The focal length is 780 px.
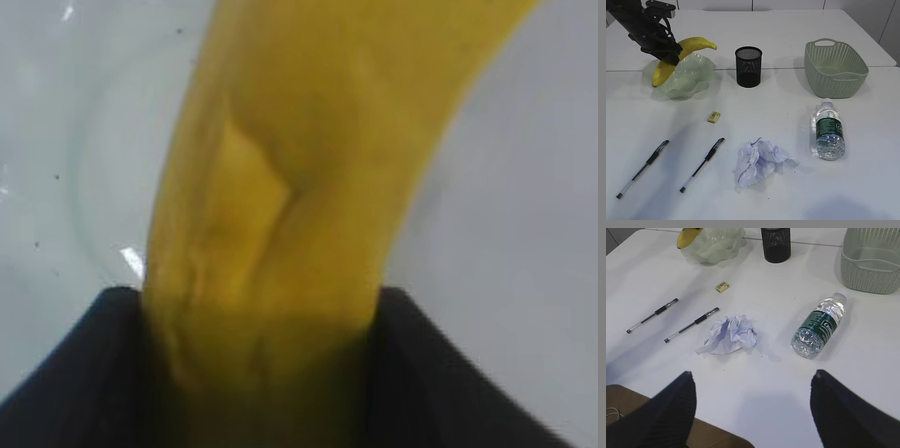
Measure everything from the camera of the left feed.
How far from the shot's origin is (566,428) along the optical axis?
239 mm

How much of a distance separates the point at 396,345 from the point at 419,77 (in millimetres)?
33

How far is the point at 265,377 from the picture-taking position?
0.104 metres

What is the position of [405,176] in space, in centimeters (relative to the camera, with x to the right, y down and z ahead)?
(1.3, -0.6, 10.0)

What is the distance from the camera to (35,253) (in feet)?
0.755

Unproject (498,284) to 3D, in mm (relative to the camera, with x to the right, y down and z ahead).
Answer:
(58, 17, 239)

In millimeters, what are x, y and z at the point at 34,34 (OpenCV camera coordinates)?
(-78, -56, 222)

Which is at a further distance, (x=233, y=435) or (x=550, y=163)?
(x=550, y=163)

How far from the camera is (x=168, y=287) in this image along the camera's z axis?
0.334 feet

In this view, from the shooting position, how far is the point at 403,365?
97 millimetres

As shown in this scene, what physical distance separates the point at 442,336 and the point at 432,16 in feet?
0.134

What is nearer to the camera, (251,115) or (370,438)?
(251,115)

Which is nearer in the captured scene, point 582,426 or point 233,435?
point 233,435

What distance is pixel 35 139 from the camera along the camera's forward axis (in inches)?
9.08

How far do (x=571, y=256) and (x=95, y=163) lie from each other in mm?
144

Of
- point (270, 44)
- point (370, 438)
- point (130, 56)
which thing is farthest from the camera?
point (130, 56)

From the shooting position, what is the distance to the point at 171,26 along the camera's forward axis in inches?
9.17

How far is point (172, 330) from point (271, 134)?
3.0 centimetres

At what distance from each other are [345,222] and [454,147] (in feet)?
0.489

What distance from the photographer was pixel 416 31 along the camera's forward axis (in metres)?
0.091

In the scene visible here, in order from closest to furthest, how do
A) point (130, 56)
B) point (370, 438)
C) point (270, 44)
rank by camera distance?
point (270, 44)
point (370, 438)
point (130, 56)

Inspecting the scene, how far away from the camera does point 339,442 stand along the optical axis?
11.2 cm

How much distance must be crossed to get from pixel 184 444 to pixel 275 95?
4.9cm
